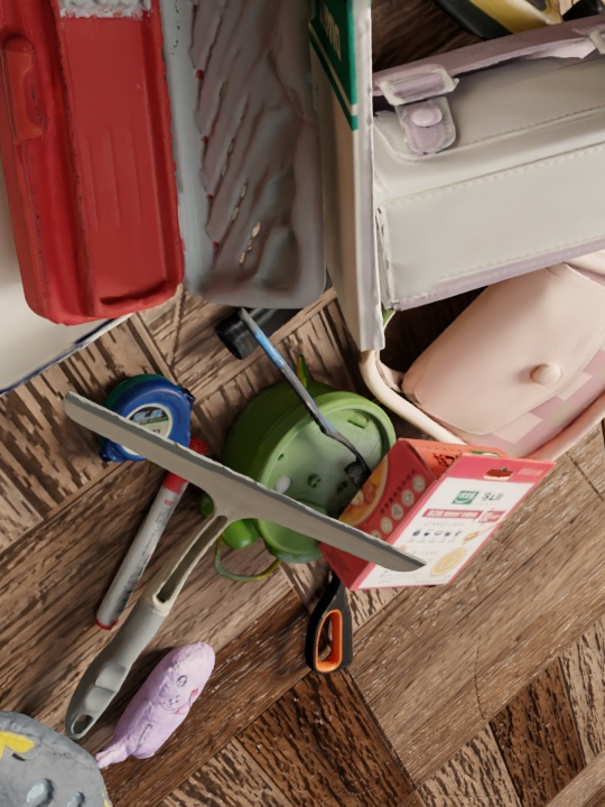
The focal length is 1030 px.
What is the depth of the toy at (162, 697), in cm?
74.7
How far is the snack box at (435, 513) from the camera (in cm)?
69.6
